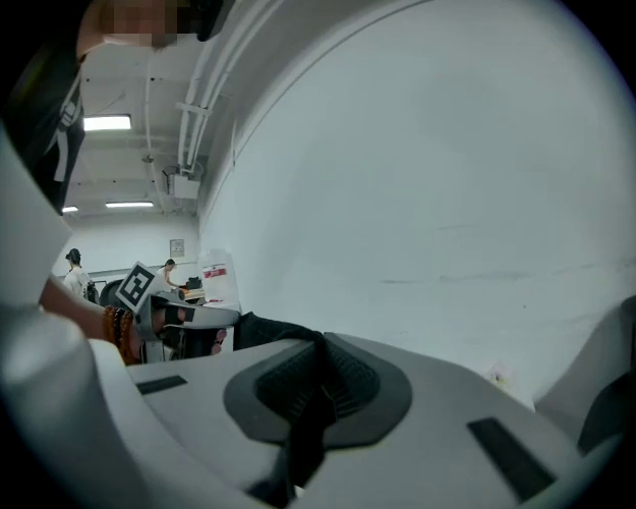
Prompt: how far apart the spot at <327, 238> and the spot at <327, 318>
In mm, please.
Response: roughly 279 millimetres

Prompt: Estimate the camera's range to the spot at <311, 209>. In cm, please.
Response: Somewhere near 55.0 centimetres.

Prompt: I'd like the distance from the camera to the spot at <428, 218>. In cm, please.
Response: About 28.8 centimetres from the camera.

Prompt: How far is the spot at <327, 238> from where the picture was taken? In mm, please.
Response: Estimated at 504 millimetres.

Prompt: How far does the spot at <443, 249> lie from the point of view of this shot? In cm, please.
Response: Approximately 27.0 centimetres.

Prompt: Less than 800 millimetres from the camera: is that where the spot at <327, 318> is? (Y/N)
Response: Y

